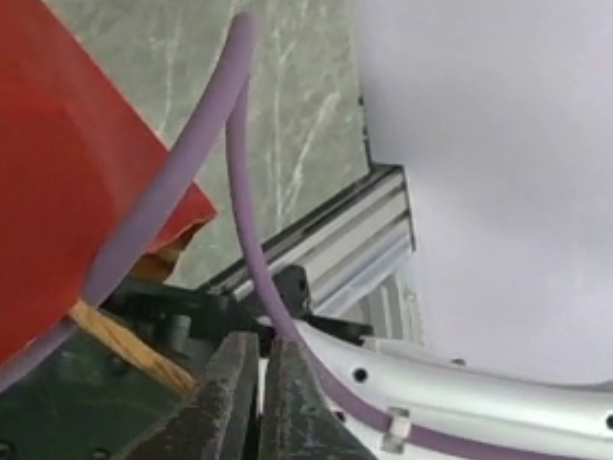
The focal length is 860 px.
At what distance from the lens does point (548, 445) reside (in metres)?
0.311

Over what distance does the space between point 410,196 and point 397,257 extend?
2.50 inches

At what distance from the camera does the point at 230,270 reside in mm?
659

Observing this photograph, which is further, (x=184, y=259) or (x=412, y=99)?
(x=412, y=99)

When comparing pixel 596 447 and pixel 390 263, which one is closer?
pixel 596 447

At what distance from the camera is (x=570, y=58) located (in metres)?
0.719

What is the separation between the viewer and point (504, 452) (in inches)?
12.12

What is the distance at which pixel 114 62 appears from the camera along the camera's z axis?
0.544 m

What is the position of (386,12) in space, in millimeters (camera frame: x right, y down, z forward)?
(73, -200, 794)

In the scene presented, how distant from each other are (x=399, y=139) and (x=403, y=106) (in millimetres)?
35

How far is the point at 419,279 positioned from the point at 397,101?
195 millimetres

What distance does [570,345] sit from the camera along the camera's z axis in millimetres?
841

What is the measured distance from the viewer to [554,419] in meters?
0.311

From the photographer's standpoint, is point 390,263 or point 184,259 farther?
point 390,263

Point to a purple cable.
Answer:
(230,158)

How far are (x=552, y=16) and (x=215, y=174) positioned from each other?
0.314m

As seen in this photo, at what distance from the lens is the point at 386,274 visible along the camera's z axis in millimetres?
852

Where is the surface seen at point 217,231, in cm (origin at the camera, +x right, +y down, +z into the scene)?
(-6.6, 0.1, 64.3)
